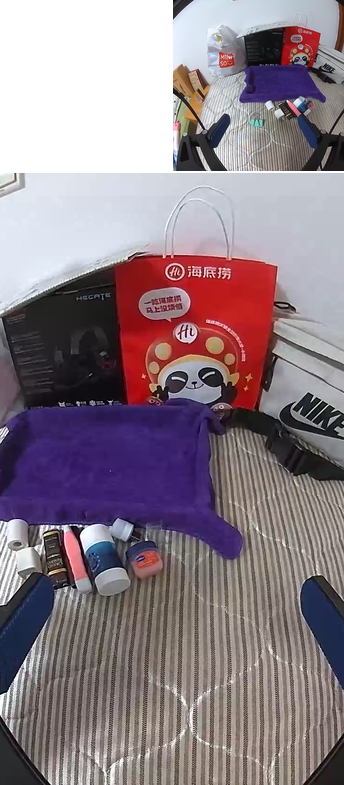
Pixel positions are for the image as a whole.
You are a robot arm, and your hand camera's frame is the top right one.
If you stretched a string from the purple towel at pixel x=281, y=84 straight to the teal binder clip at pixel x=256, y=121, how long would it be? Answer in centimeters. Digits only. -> 21.9
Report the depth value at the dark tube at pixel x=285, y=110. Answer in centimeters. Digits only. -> 27.9
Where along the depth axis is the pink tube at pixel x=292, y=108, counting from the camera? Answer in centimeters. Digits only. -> 27.0
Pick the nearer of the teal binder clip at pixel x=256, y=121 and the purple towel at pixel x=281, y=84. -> teal binder clip
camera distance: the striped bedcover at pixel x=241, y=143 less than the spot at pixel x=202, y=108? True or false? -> True.
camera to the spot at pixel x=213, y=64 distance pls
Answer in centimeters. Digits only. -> 40.1
